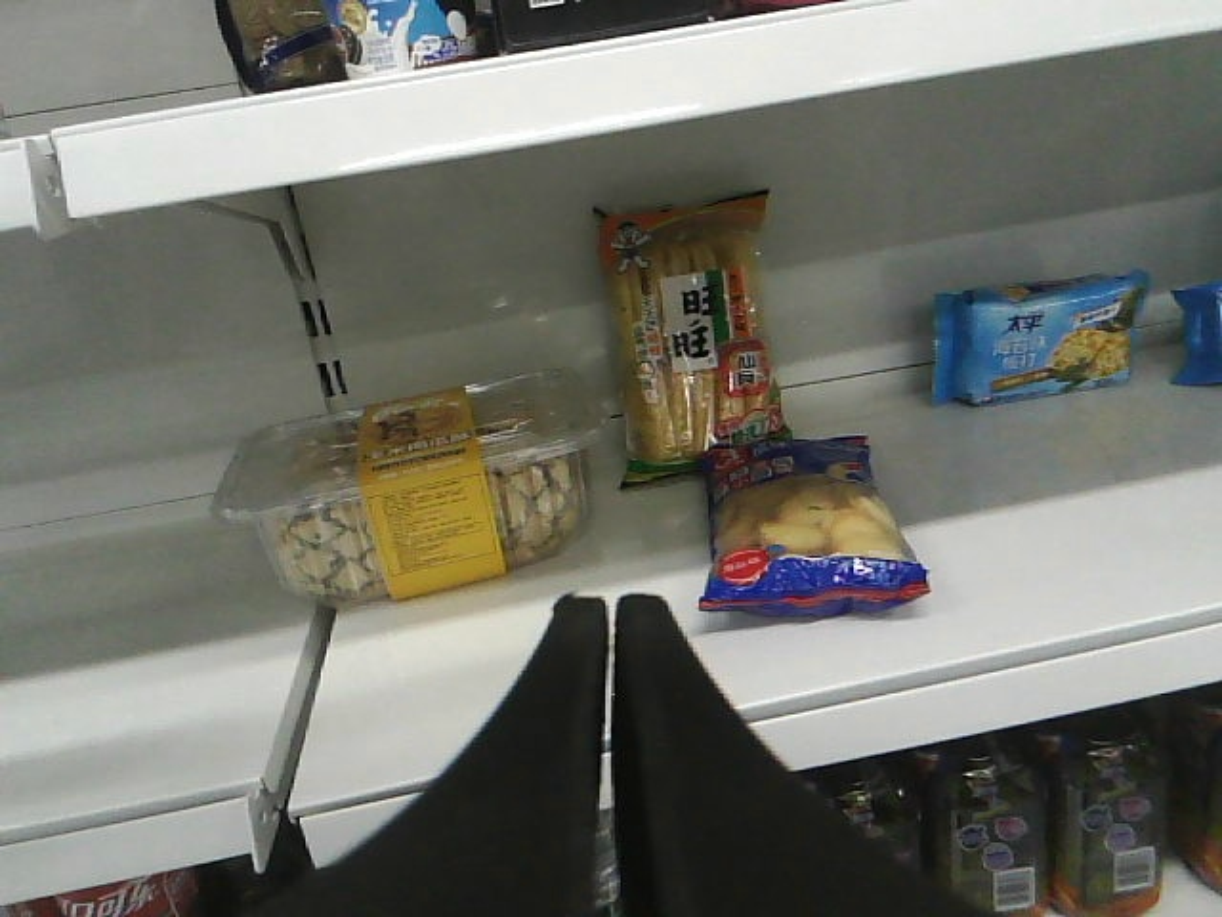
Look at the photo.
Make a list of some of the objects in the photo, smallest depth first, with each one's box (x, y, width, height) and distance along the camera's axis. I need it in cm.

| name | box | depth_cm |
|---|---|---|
| blue snack bag | [699, 436, 231, 181] | 52.1 |
| clear plastic food container | [212, 369, 388, 233] | 56.1 |
| rice cracker bag | [598, 191, 191, 296] | 68.5 |
| white and blue package | [934, 269, 215, 136] | 70.1 |

